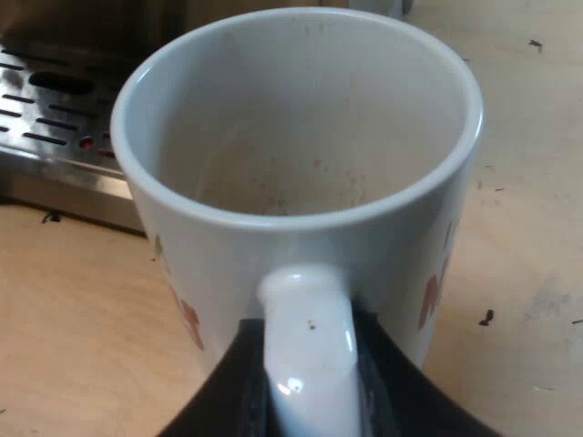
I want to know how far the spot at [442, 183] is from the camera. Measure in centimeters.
~11 cm
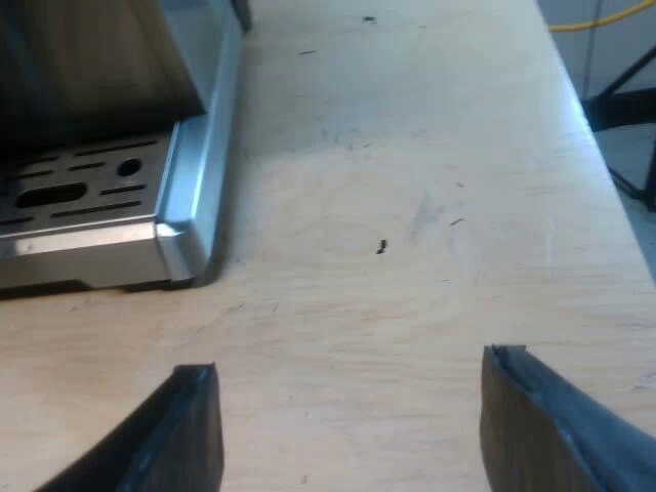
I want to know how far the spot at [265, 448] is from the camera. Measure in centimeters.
~36 cm
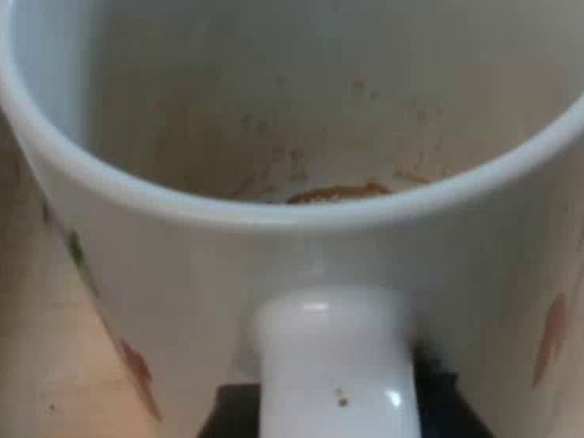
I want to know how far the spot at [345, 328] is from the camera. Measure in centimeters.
~10 cm
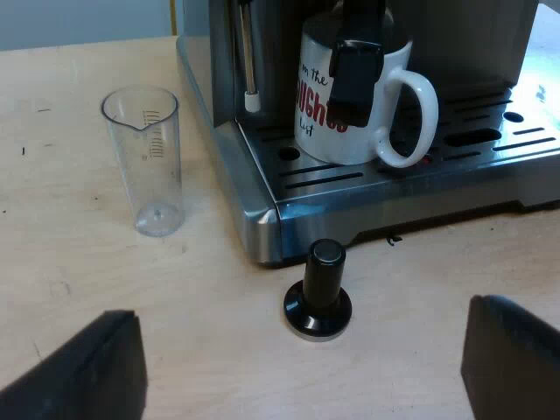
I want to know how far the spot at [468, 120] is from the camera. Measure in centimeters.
~48 cm
